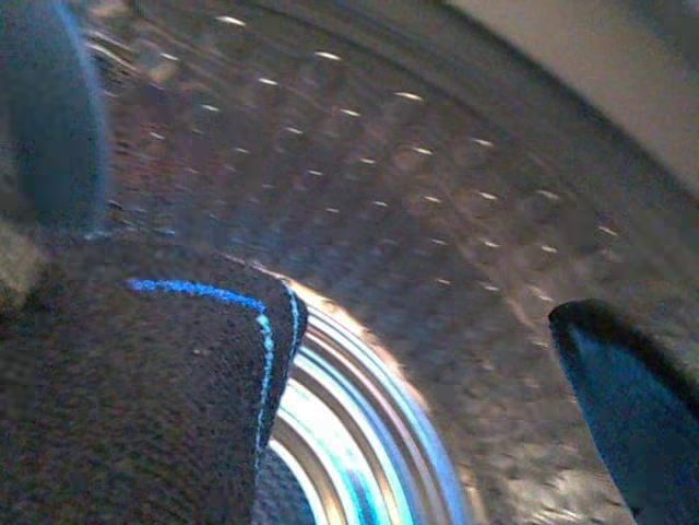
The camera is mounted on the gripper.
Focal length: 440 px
[INFO] camera-to-drum at x=437, y=219 distance: 31.2 cm
[INFO] point x=427, y=483 depth beyond point x=639, y=347: 38.1 cm
[INFO] distance from camera to point x=351, y=337: 44.1 cm
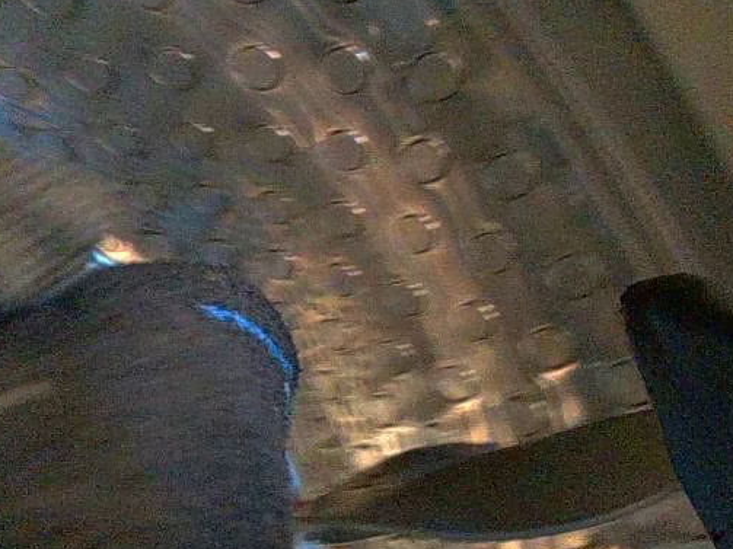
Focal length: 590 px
[INFO] camera-to-point x=437, y=133 distance: 25.9 cm
[INFO] distance from camera to the dimpled steel drum wall at x=369, y=140: 27.6 cm
